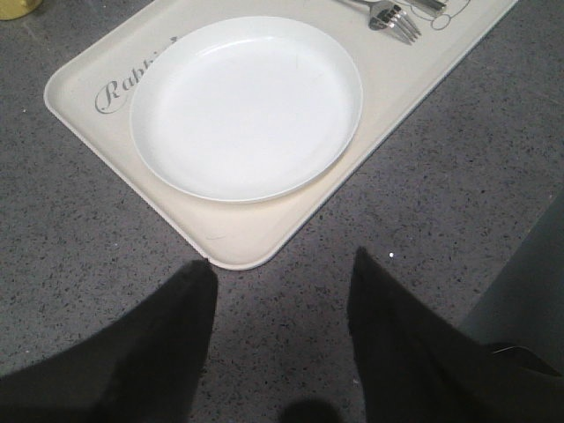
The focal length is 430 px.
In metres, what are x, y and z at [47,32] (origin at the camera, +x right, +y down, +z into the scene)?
(-0.235, -0.159, 0.435)

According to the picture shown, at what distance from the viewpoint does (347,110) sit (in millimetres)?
343

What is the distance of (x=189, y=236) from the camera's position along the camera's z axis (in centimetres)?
30.2

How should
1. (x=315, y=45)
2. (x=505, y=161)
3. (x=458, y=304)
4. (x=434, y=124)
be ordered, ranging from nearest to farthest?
(x=458, y=304) → (x=505, y=161) → (x=434, y=124) → (x=315, y=45)

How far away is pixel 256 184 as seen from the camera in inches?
12.68

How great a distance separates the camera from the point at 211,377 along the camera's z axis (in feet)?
0.867

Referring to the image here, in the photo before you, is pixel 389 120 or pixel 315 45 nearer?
pixel 389 120

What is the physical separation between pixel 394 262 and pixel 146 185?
19.0cm

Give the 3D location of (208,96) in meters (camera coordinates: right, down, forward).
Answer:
(-0.063, -0.081, 0.369)

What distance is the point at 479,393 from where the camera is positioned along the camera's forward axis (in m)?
0.064

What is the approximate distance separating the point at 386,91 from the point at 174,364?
311 millimetres

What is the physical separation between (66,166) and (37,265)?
0.084 metres

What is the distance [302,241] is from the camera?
0.986 feet

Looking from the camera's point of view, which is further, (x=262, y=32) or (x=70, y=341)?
(x=262, y=32)

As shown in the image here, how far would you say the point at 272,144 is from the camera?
339 mm

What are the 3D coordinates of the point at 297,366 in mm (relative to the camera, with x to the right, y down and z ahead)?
(9, 105, 263)

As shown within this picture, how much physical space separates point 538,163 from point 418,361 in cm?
28.8

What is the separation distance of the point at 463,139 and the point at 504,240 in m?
0.082

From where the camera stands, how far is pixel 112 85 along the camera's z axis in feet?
1.275

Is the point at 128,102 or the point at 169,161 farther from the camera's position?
the point at 128,102

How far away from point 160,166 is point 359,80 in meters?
0.169

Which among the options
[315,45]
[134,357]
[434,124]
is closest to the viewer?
[134,357]

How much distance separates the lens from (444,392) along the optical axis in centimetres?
6.9
